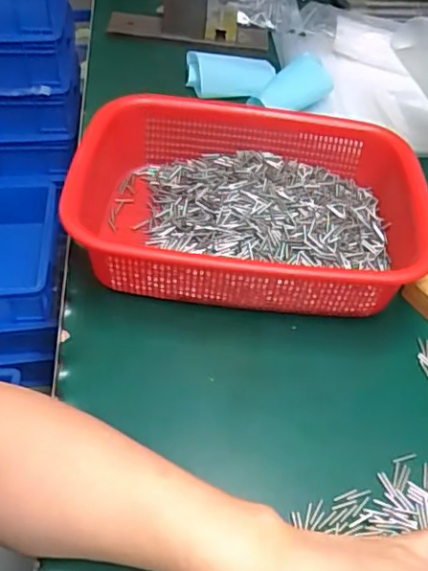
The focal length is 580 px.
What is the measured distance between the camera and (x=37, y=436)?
1.085 ft

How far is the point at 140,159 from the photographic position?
555 mm

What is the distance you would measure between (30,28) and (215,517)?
0.927 meters

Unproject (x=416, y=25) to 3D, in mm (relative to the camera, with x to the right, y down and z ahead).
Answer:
(204, -262, 564)

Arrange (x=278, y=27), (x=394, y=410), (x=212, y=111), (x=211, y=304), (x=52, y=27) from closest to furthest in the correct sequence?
(x=394, y=410), (x=211, y=304), (x=212, y=111), (x=278, y=27), (x=52, y=27)

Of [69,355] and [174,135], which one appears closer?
[69,355]

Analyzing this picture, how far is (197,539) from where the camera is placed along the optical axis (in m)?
0.293

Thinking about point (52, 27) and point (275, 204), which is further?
point (52, 27)

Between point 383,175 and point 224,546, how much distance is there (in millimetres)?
379

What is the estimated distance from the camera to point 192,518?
29.9 cm

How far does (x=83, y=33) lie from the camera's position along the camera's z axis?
2.064 m

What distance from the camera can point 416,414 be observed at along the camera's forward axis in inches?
16.54

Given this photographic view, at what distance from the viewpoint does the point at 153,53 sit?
730 millimetres

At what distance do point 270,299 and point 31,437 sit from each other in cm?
20.6

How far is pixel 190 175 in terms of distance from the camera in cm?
55.3

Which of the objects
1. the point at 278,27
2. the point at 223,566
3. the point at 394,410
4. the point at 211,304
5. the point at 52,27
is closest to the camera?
the point at 223,566

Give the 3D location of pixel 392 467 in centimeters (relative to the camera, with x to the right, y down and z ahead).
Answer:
(12.1, 12.1, 39.1)

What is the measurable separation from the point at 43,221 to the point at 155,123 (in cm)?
77.9

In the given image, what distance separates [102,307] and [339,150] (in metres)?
0.268

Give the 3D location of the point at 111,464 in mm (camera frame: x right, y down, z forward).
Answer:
(-55, 96, 321)

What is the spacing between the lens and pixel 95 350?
17.24 inches

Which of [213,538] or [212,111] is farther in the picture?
[212,111]

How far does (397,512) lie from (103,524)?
18.7cm
